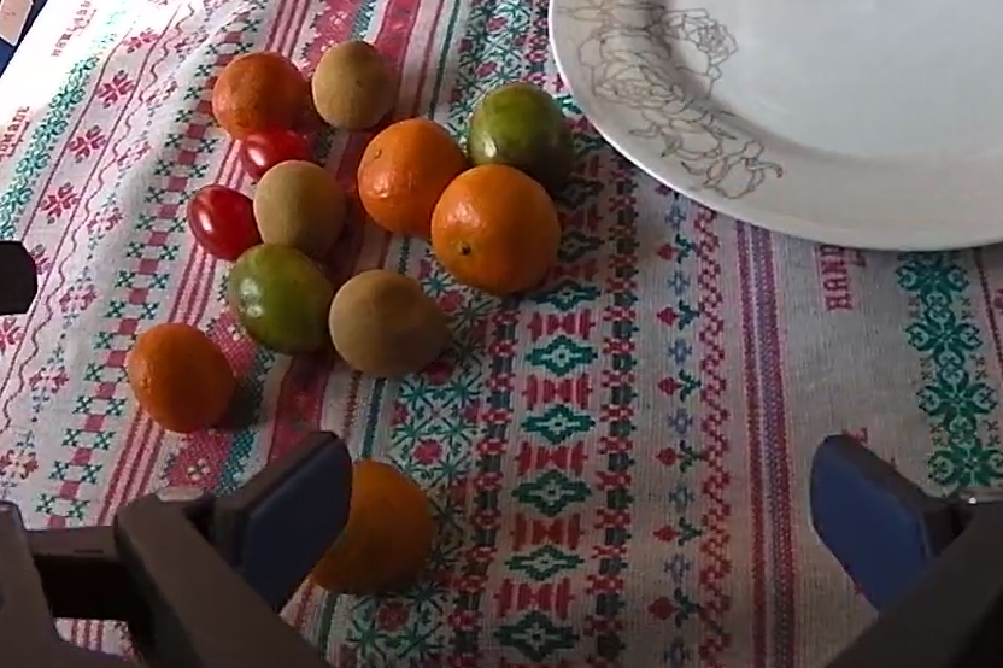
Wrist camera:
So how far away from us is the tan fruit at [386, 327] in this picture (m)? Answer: 0.212 m
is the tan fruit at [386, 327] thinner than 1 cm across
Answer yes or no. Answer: No
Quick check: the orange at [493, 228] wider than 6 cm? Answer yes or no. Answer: No
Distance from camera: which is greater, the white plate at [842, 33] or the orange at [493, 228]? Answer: The white plate
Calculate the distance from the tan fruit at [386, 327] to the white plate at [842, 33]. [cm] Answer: 16.3 cm
